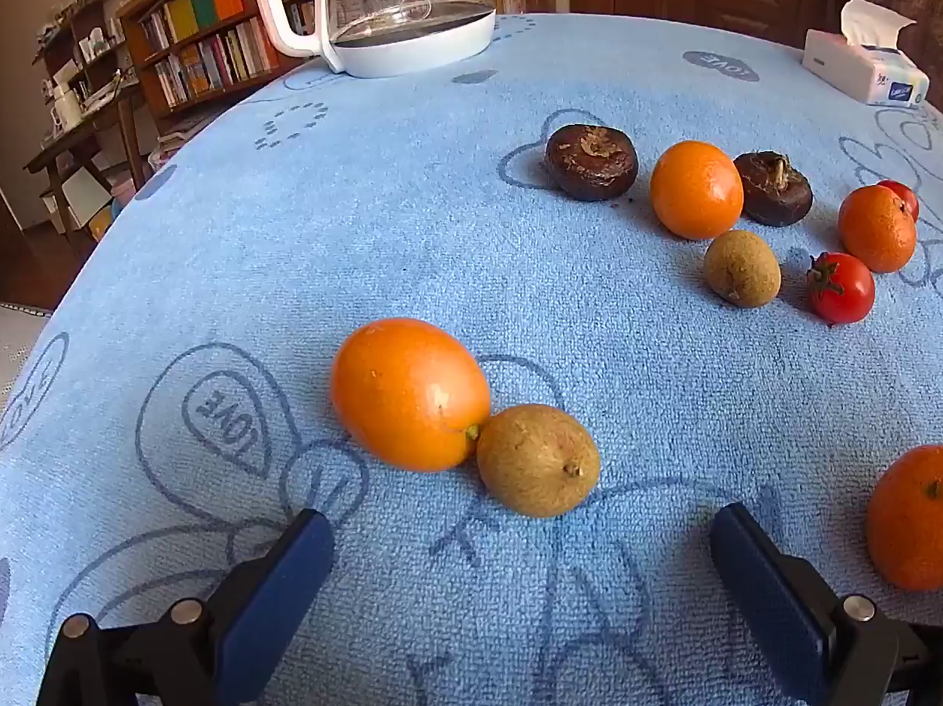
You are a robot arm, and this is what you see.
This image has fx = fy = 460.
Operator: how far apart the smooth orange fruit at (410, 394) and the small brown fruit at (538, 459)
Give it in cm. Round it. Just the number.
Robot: 3
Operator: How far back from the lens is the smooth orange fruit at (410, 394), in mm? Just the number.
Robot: 99
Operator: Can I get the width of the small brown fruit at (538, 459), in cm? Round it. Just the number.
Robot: 3
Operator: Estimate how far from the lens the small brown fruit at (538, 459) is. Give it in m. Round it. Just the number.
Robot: 0.10
